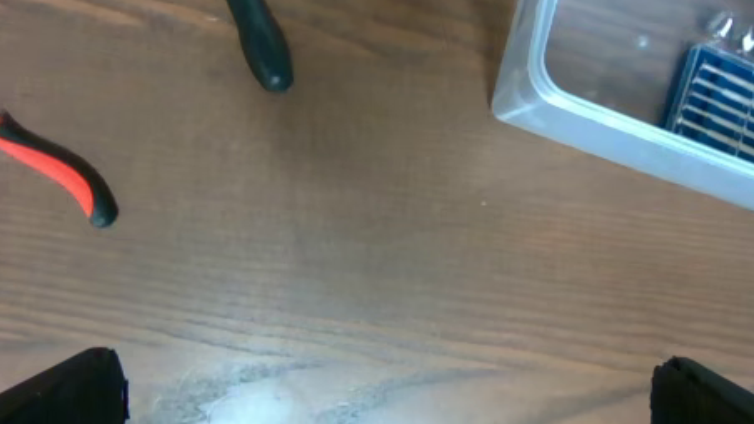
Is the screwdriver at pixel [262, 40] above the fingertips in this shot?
yep
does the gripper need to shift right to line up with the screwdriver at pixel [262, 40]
nope
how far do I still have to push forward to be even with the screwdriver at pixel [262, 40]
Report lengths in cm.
24.1
